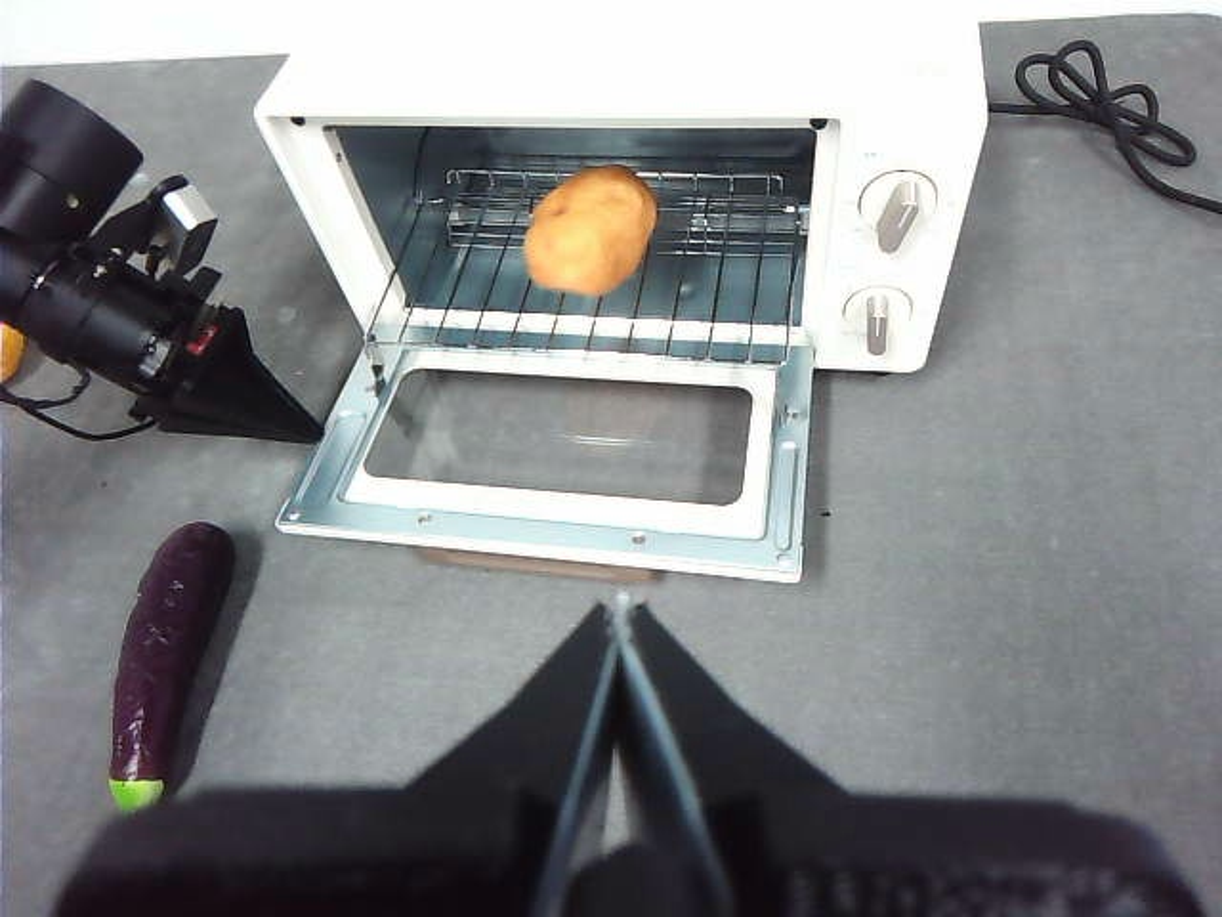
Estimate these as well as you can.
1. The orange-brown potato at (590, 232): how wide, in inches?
3
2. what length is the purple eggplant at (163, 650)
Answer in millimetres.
153
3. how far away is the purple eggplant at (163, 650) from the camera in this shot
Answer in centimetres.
45
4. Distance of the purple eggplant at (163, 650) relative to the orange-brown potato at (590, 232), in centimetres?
32
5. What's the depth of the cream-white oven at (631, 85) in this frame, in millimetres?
420
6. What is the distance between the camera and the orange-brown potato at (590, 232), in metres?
0.48
